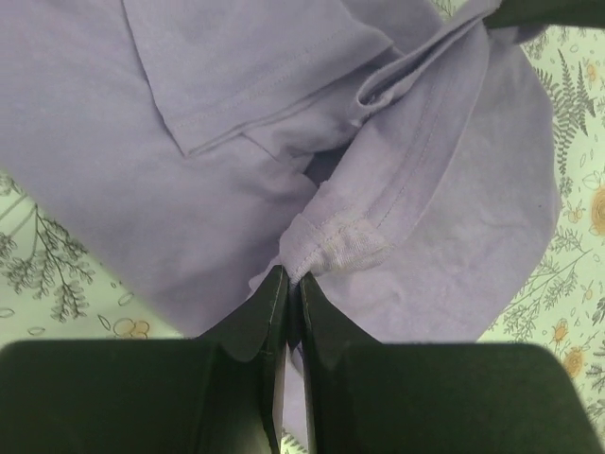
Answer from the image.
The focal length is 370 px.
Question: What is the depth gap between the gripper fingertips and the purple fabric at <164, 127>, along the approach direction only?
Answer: around 0.075 m

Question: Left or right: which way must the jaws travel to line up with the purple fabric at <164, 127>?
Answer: left

